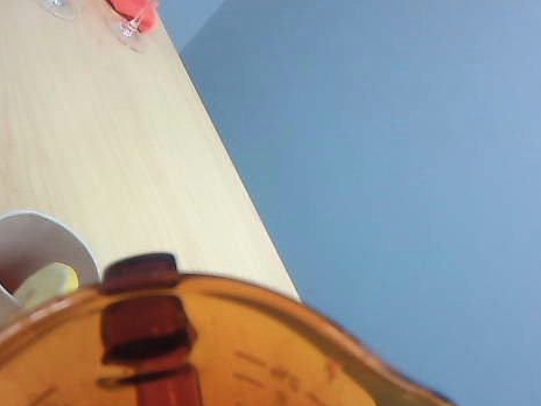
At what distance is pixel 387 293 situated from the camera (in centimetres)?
171.5

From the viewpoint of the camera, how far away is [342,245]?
185.4cm

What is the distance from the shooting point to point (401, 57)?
190.3cm

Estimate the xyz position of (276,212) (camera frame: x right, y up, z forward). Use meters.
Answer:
(0.025, -0.039, 2.065)

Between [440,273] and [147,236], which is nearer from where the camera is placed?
[147,236]

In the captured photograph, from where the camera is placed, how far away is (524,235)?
153.2 centimetres

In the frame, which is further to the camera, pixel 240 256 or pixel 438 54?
pixel 438 54

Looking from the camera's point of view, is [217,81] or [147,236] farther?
[217,81]

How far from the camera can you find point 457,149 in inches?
66.93

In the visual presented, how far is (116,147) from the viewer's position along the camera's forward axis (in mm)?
612

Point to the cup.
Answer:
(219, 386)

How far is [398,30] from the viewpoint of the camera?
1938mm

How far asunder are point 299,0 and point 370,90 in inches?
23.34

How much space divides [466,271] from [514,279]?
12.9 cm

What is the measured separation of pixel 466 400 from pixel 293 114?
1201 mm

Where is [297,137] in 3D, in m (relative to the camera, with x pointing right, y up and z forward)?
(0.107, 0.259, 2.103)

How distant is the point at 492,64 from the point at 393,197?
504mm

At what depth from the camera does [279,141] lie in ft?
7.064
